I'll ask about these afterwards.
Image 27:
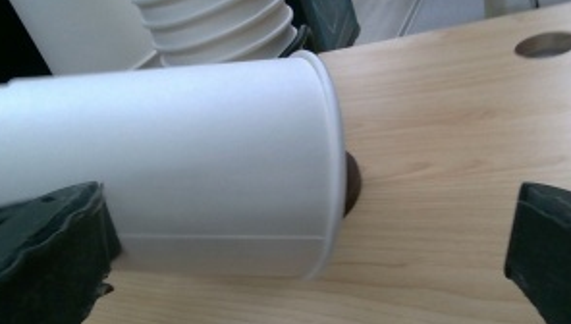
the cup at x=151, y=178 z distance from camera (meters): 0.11
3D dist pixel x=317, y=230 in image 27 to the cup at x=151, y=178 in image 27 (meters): 0.05
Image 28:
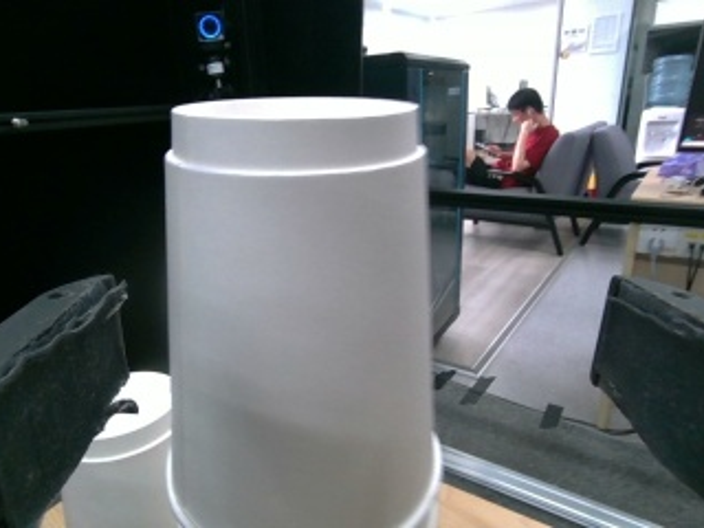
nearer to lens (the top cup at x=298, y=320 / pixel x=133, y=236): top cup at x=298, y=320
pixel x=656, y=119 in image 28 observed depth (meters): 4.03
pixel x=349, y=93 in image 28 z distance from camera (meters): 1.30
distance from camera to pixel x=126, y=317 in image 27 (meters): 0.30
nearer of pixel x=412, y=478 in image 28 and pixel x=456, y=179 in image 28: pixel x=412, y=478 in image 28
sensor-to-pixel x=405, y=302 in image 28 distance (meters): 0.12
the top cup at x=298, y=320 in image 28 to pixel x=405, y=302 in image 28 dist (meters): 0.03
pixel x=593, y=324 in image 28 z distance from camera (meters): 2.27
